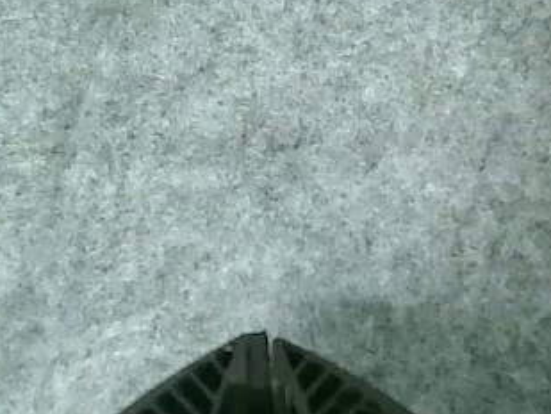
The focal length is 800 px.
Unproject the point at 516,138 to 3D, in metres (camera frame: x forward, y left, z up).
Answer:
(0.153, -0.046, 0.013)

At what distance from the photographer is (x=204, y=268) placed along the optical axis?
15.3 centimetres

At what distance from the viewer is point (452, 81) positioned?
15.6 cm

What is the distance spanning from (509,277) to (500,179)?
1.9 centimetres

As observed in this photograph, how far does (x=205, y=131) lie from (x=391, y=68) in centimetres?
3.8

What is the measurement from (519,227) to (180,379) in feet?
0.23

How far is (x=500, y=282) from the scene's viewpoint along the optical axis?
0.15 metres

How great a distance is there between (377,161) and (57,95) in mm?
64

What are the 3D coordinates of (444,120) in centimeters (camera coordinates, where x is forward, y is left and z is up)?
(15.4, -3.3, 1.7)

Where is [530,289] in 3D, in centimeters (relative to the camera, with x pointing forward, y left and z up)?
(14.6, -4.7, -1.5)

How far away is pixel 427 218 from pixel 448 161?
0.039ft

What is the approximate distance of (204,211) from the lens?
15.5cm

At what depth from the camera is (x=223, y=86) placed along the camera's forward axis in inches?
6.28

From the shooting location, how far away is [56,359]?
0.496ft

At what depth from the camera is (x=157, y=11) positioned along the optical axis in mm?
164

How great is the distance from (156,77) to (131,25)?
1.2 cm

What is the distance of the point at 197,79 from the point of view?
16.0 centimetres

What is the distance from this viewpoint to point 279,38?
0.527 feet
